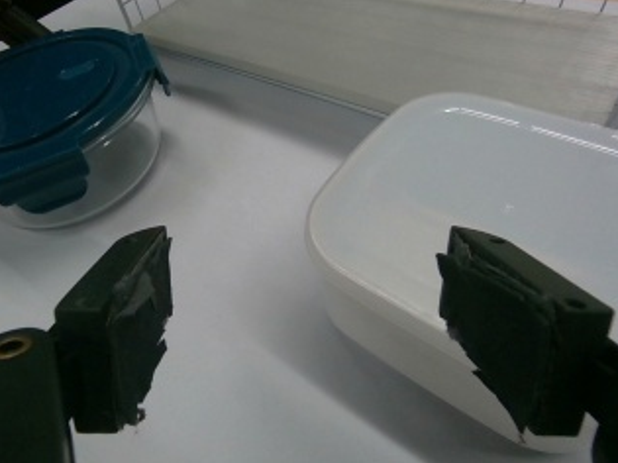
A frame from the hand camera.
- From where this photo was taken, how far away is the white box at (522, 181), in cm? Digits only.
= 20.0
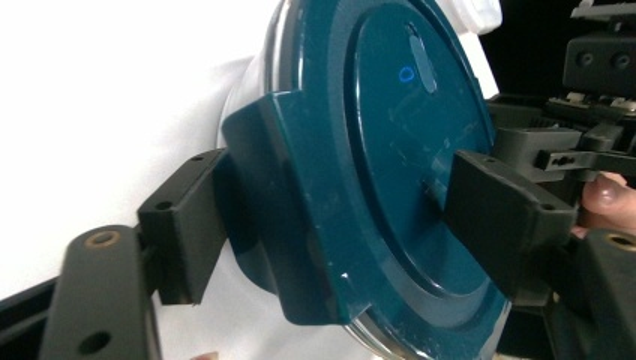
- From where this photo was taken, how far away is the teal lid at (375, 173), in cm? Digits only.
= 7.7
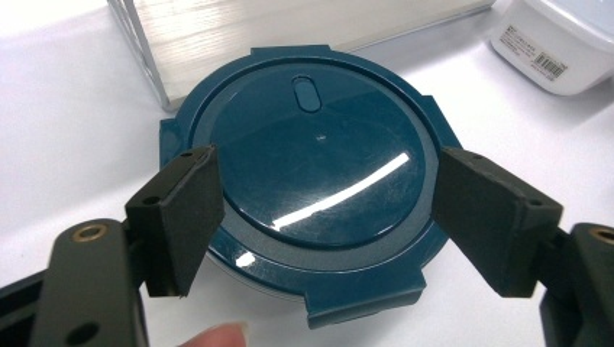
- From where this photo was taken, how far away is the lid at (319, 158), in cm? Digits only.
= 15.6
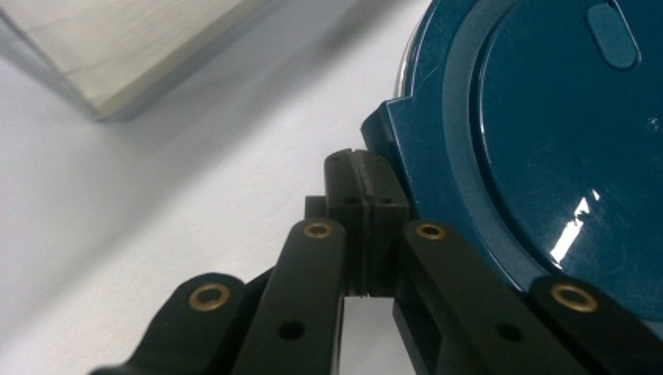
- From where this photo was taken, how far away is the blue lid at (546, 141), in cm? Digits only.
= 10.4
